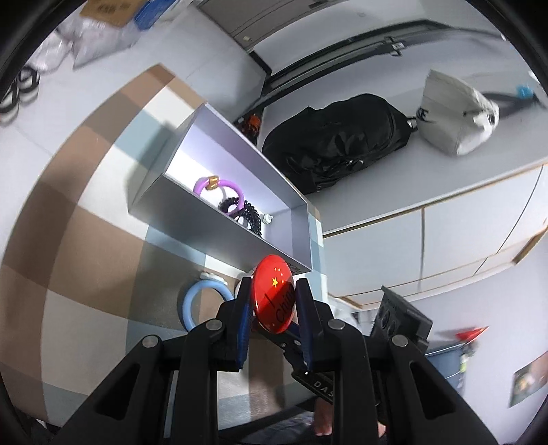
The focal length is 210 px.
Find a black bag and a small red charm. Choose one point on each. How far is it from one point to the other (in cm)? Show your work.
Black bag: pixel (322, 145), depth ≈ 51.2 cm
Small red charm: pixel (273, 291), depth ≈ 11.1 cm
Difference across the image ≈ 29.1 cm
Depth difference = 51.2 - 11.1 = 40.1 cm
Distance = √(difference across the image² + depth difference²) = √(29.1² + 40.1²) = 49.5 cm
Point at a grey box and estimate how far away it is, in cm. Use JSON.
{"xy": [206, 145], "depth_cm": 19.3}
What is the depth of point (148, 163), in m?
0.159
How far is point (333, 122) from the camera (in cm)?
51.4
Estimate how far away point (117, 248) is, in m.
0.122
